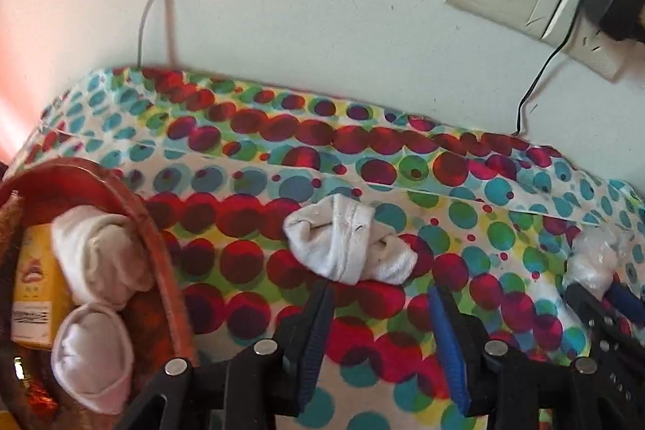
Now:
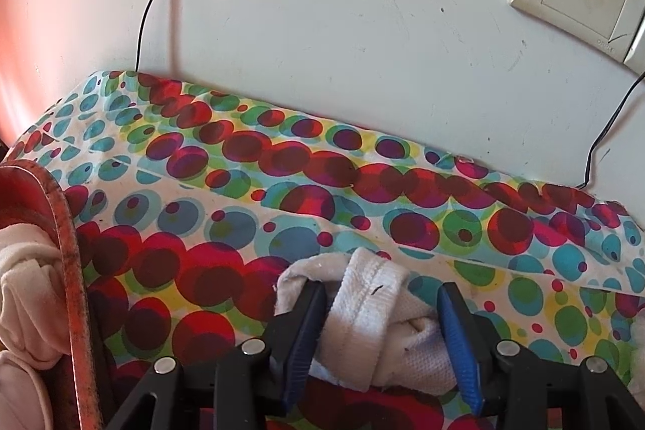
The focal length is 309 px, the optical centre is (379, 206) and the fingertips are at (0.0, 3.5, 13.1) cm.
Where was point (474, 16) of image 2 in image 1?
[417, 11]
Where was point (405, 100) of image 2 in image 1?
[366, 74]
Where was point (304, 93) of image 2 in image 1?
[287, 73]
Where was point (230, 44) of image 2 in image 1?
[222, 39]
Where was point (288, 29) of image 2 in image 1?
[270, 26]
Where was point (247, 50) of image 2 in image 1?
[237, 44]
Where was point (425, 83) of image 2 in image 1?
[381, 62]
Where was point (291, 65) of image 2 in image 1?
[275, 53]
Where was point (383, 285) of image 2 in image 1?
[362, 224]
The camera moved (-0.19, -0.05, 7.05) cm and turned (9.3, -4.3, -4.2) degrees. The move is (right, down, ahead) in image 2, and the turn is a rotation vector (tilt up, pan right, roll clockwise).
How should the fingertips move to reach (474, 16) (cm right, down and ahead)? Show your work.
In image 1: (417, 11)
Lens distortion: noticeable, but triangulation still works here
With the camera's turn undone = (417, 11) rotated by (-9.3, 4.3, 4.2) degrees = (448, 77)
Parallax in y = 77 - 16 = 61 px
Pixels from centre = 77 - 206 = -129 px
Depth = (focal length · move down - pixels from centre · move ahead) / parallax = (309 · (-0.05) - (-129) · 7.05) / 61 = (-15.45 - (-909.45)) / 61 = 894 / 61 = 14.7 cm
Right of the camera ≈ 5.5 cm
Down from the camera ≈ -10.9 cm
From the fingertips = (right, down, depth) - fingertips = (5.5, -10.9, 14.7) - (0.0, 3.5, 13.1) = (5.5, -14.4, 1.6) cm
Between the fingers? no
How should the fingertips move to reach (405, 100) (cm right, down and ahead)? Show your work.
In image 1: (366, 74)
Lens distortion: too large to triangulate
Estimated depth ≈ 20.7 cm
Right of the camera ≈ 1.8 cm
Down from the camera ≈ -7.5 cm
From the fingertips = (right, down, depth) - fingertips = (1.8, -7.5, 20.7) - (0.0, 3.5, 13.1) = (1.8, -11.0, 7.6) cm
Between the fingers? no
